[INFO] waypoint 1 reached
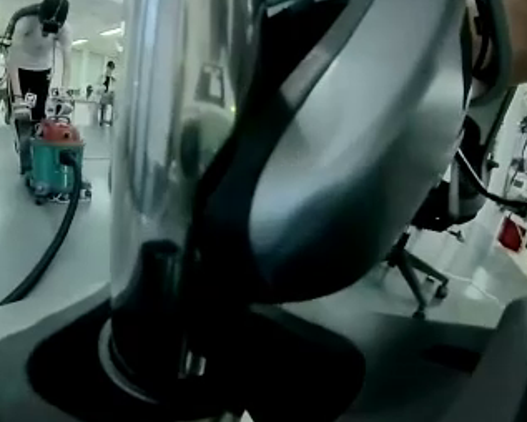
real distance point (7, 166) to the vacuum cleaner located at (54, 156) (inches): 34.6
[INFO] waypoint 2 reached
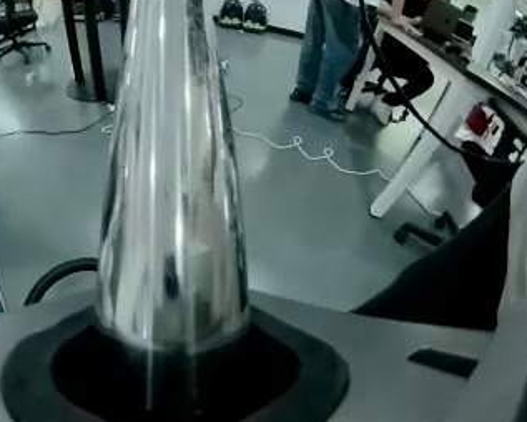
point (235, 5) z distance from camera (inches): 114.0
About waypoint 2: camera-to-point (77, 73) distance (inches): 52.5
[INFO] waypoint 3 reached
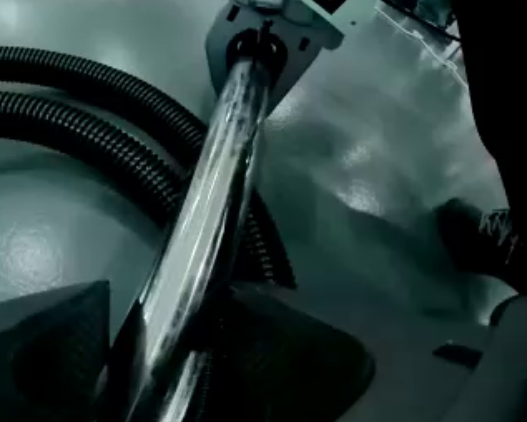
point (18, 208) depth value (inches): 5.9
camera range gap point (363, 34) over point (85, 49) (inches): 14.7
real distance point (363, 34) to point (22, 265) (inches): 32.9
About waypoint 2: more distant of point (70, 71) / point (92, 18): point (70, 71)
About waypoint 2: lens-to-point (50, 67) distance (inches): 56.5
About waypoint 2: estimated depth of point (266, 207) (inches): 45.8
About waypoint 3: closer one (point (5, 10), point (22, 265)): point (22, 265)
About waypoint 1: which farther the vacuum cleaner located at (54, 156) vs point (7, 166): point (7, 166)
